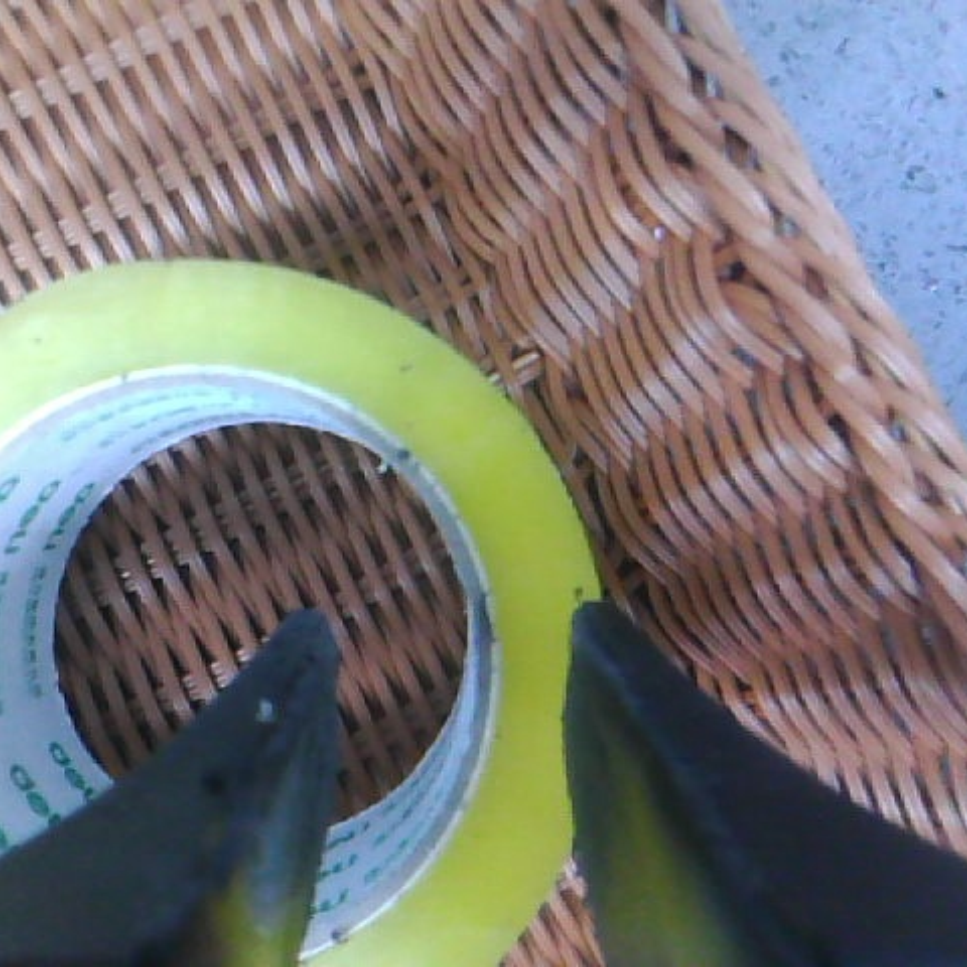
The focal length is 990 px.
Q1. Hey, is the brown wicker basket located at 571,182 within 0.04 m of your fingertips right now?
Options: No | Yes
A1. No

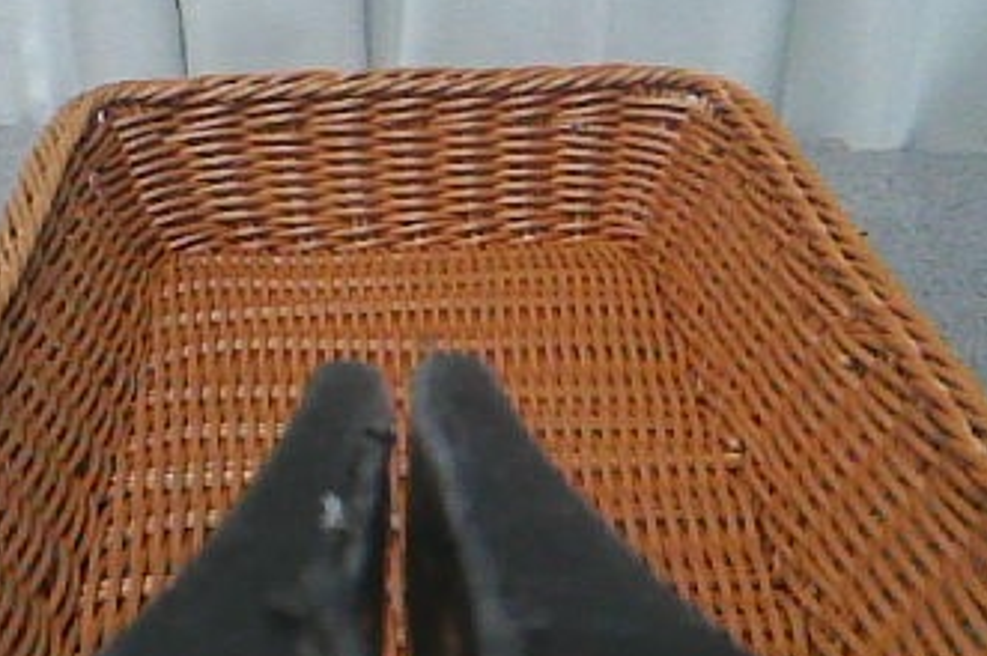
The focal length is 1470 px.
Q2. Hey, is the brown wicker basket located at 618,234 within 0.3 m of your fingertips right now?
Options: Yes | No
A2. No

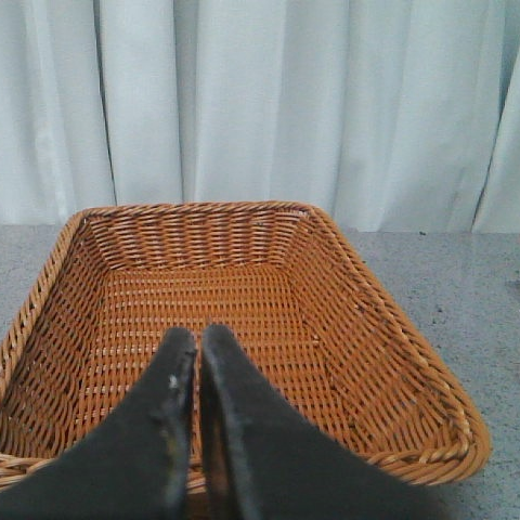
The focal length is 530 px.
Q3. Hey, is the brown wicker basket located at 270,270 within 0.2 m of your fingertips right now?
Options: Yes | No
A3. No

